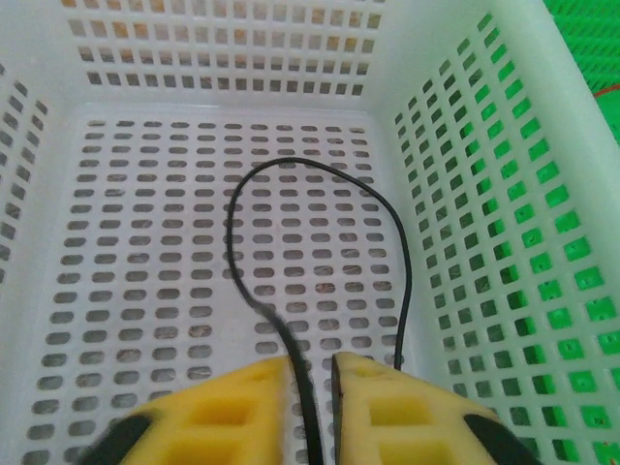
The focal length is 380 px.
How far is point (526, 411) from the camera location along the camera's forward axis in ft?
0.455

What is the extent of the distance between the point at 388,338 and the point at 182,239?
117mm

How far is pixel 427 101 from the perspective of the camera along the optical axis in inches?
8.03

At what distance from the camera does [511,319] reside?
14.8cm

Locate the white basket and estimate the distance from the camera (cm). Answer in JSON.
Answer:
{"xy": [465, 194], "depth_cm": 17.9}

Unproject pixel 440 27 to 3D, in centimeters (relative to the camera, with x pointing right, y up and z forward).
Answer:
(6.9, 10.5, 19.3)

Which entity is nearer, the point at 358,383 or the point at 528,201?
the point at 358,383

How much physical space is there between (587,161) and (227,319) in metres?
0.160

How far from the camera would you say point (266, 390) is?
7.2 cm

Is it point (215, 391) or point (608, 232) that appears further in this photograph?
point (608, 232)

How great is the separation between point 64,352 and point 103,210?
72mm

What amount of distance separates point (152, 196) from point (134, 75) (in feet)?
0.243

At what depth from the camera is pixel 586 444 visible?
4.71 inches

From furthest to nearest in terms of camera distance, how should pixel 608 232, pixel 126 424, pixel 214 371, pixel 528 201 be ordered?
pixel 214 371 → pixel 528 201 → pixel 608 232 → pixel 126 424

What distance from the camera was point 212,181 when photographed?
8.46 inches

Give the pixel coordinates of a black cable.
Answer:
(291, 159)

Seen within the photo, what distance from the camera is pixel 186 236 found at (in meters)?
0.199

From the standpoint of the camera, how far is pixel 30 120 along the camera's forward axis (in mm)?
192

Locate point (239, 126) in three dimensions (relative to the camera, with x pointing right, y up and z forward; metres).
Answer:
(-0.040, 0.066, 0.234)
